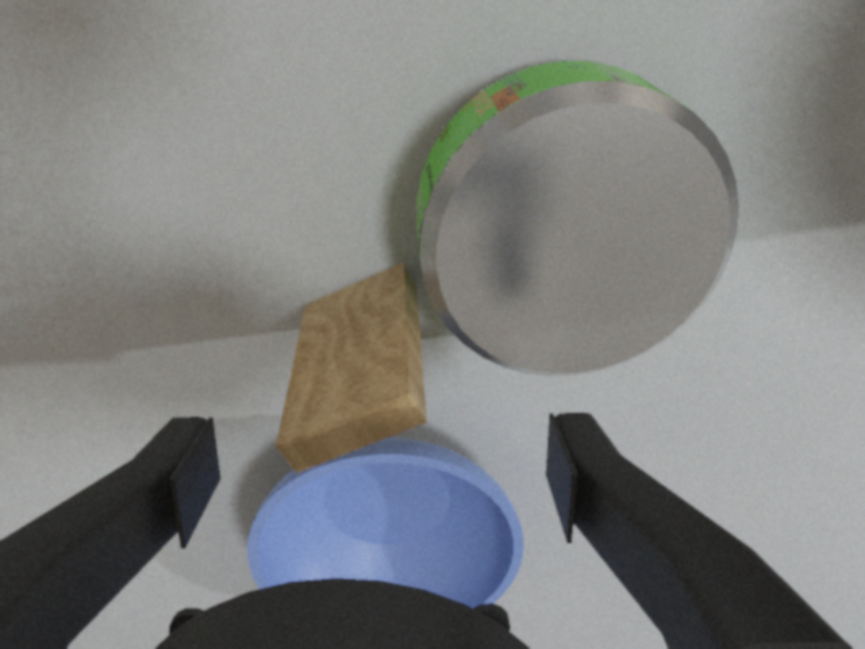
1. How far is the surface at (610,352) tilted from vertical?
90 degrees.
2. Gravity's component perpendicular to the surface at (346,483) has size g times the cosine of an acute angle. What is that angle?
0 degrees.
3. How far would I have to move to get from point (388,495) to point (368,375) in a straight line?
4.3 inches.
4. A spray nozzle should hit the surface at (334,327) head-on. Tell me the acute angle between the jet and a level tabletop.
0 degrees.
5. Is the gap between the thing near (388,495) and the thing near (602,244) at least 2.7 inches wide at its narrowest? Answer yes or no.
No.
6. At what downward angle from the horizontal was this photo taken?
58 degrees.
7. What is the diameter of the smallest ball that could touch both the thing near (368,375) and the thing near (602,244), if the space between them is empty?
0.3 inches.
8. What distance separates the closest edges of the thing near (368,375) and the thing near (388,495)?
1.3 inches.
